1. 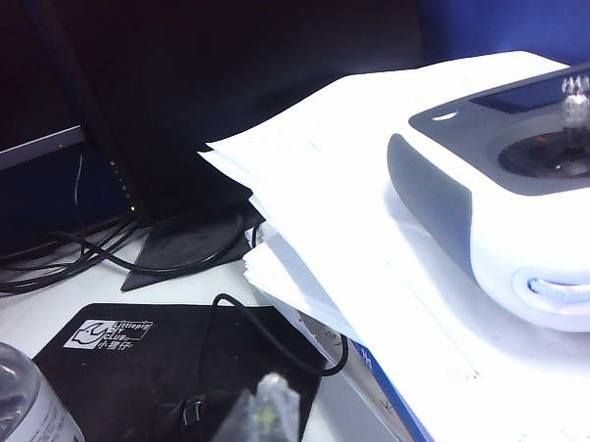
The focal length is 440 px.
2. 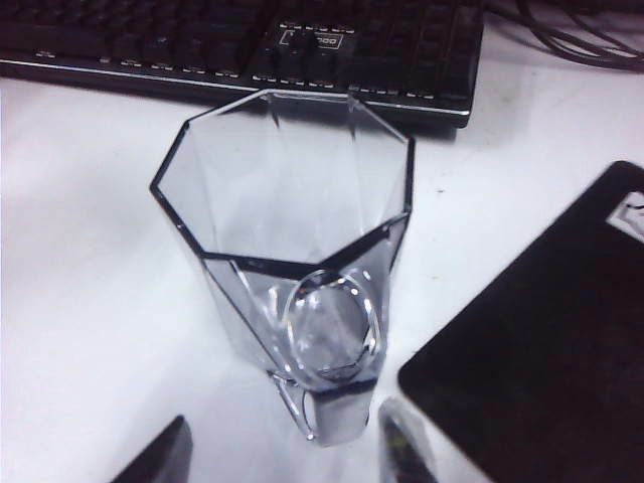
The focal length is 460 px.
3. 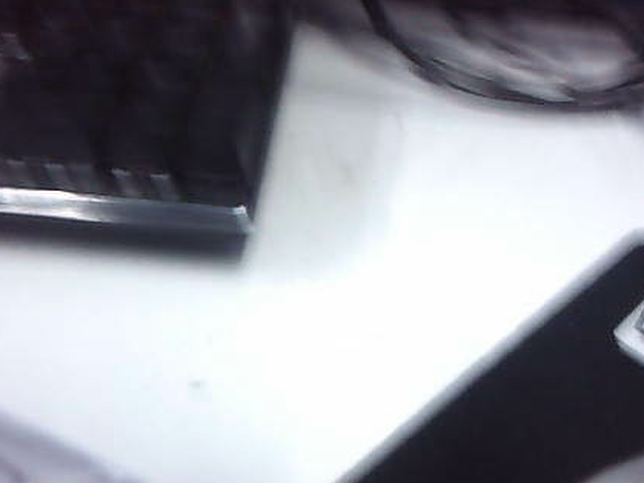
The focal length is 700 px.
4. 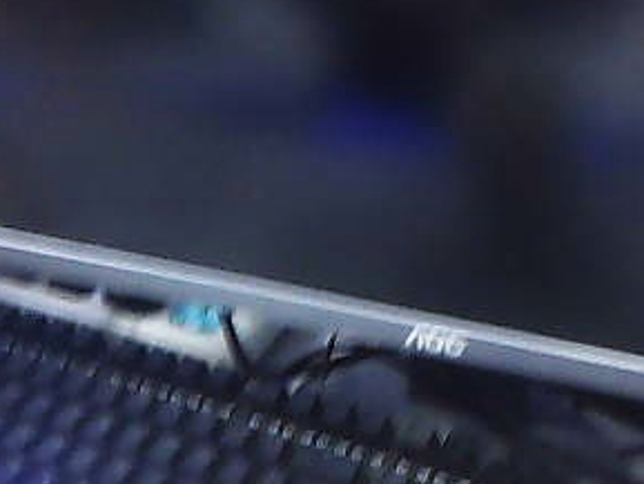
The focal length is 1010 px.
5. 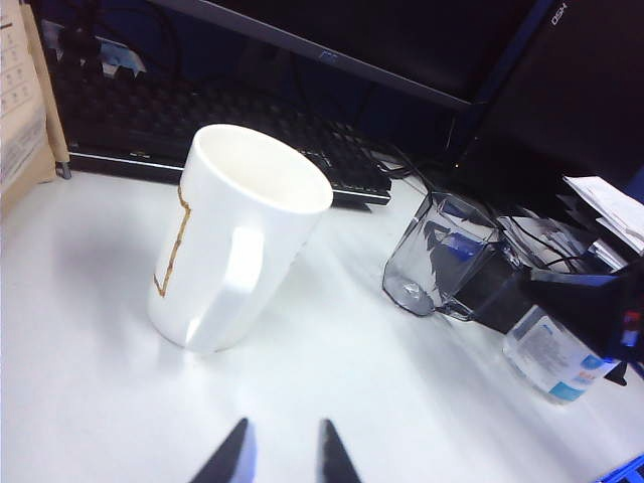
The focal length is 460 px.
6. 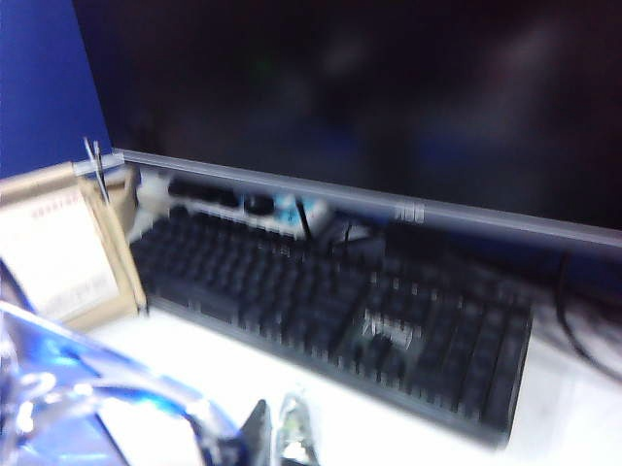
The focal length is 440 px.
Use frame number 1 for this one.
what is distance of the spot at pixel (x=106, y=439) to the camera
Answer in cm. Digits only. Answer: 28.5
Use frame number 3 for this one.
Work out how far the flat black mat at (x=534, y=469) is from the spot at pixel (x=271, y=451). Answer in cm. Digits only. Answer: 6.6
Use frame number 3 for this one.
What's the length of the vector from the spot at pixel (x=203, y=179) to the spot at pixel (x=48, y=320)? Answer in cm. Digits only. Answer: 5.8
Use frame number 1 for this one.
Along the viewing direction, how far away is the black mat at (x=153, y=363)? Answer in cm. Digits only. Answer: 33.7
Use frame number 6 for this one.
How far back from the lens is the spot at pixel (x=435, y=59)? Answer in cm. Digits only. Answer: 30.4
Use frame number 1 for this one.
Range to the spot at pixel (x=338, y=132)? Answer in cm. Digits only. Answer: 30.7
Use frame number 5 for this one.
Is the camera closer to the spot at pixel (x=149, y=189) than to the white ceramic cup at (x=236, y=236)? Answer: no
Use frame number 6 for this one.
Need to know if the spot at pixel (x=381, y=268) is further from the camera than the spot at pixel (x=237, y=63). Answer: yes
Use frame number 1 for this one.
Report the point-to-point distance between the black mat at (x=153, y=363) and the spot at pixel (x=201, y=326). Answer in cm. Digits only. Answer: 4.5
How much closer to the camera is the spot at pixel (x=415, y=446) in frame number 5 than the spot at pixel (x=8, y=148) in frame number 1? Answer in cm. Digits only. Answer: 10.6
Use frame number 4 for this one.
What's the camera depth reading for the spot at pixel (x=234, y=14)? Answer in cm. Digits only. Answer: 36.5
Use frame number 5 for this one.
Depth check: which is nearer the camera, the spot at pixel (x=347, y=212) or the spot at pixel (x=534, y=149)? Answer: spot at pixel (x=347, y=212)
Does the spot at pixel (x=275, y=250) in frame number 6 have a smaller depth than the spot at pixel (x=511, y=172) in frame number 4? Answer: no
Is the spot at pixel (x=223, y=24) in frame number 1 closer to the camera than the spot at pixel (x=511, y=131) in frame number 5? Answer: yes
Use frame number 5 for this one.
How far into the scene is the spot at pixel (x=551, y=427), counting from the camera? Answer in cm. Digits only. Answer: 40.0
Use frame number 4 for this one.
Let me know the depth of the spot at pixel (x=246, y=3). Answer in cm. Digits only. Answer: 36.1
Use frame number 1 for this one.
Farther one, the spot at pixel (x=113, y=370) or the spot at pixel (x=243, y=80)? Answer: spot at pixel (x=243, y=80)
